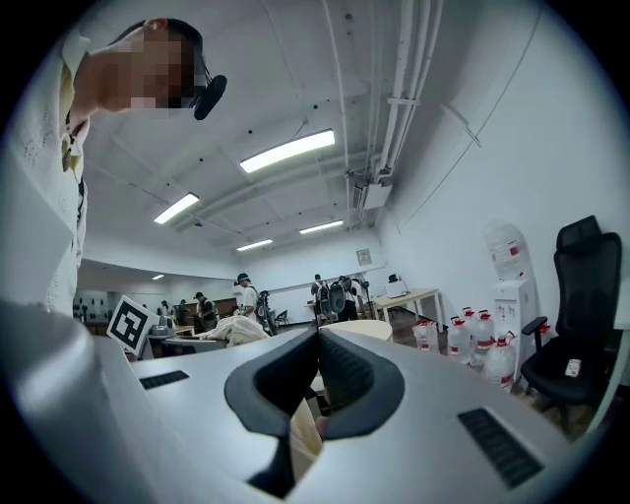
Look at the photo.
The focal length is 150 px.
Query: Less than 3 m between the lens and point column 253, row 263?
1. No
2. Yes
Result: 1.
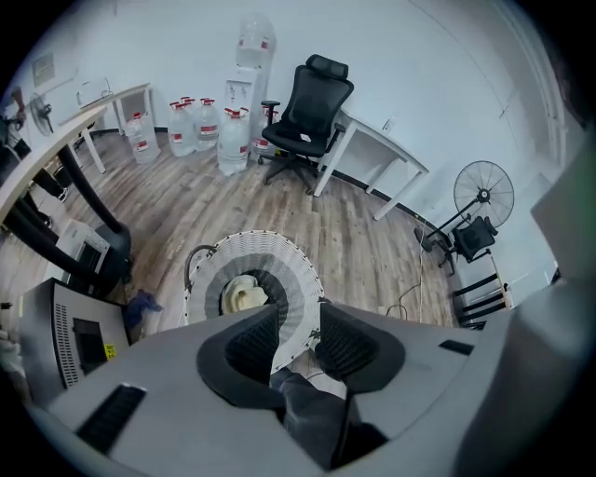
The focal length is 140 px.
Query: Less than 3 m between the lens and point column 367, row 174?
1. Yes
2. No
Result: 1.
